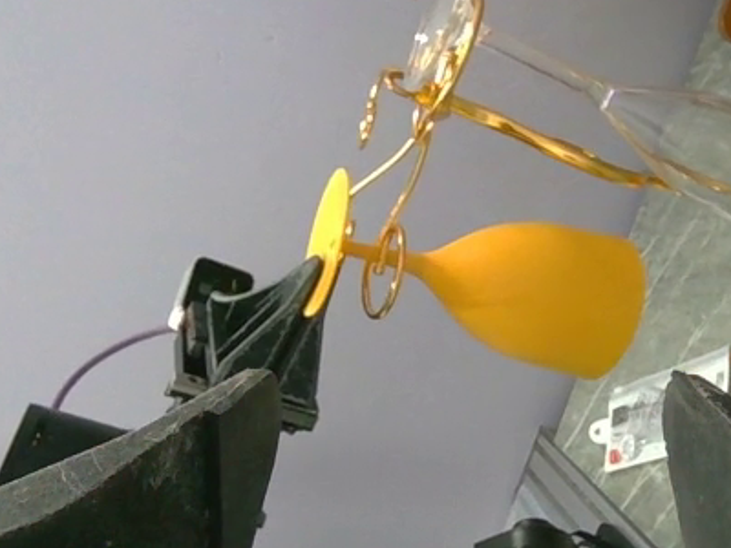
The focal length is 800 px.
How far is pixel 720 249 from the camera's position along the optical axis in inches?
25.89

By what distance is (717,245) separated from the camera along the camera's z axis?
2.176ft

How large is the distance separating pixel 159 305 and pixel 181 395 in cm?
40.2

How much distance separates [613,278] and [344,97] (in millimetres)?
457

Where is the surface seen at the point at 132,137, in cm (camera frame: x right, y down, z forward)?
(-21.2, -12.6, 78.7)

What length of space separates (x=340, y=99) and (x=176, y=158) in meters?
0.165

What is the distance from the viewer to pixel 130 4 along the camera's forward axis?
0.766 metres

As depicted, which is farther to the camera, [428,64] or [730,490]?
[428,64]

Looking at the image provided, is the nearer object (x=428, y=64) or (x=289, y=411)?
(x=428, y=64)

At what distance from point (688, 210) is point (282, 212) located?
0.397 m

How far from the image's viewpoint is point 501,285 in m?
0.390

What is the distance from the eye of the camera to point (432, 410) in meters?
0.862

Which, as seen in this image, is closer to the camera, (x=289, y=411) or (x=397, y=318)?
(x=289, y=411)

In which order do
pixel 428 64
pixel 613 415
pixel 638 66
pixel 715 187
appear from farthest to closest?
pixel 638 66 → pixel 613 415 → pixel 715 187 → pixel 428 64

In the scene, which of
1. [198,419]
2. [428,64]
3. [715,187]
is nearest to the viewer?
[198,419]

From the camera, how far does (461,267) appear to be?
393 mm

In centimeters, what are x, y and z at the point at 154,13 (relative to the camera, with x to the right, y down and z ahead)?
(-18.7, -23.7, 76.9)

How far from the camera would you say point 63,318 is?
31.97 inches

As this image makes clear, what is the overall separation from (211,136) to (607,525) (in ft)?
1.702

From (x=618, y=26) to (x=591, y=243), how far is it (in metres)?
0.487

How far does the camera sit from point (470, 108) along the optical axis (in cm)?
41.2

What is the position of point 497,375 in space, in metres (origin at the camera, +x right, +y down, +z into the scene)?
(0.147, 0.112, 0.862)

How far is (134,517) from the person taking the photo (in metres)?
0.096
